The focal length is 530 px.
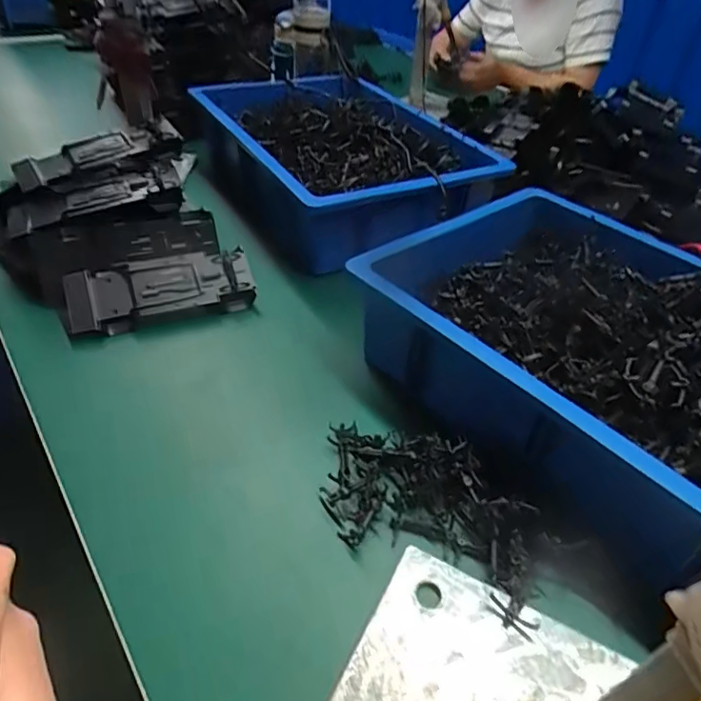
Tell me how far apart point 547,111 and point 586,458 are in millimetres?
702

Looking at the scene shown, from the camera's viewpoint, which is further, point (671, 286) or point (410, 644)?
point (671, 286)

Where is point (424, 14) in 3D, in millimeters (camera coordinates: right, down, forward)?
(157, -712, 1128)

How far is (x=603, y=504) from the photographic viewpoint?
0.372m

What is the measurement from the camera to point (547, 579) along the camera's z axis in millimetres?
389

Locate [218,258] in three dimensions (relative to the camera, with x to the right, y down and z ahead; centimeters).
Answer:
(-15.3, -10.6, 61.5)

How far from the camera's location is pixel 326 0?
1024 millimetres

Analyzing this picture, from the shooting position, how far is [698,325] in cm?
46.6

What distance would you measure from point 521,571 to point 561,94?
767mm

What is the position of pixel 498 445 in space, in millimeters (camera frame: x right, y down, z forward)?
(118, 75, 422)

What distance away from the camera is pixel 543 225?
597mm

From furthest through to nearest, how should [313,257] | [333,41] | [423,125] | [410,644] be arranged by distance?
[333,41] → [423,125] → [313,257] → [410,644]

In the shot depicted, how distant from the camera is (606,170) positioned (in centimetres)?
80.7

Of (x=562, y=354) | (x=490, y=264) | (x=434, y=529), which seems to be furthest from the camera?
(x=490, y=264)

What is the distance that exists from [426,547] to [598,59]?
4.512 feet

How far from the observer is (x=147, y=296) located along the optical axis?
1.895 feet

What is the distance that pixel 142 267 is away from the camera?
0.601 meters

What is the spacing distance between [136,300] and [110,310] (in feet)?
0.094

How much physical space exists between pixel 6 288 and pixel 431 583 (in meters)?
0.572

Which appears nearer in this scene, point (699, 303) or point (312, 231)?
point (699, 303)

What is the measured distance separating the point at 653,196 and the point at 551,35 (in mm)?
798

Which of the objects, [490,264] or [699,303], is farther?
[490,264]

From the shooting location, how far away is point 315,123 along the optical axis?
2.901 feet
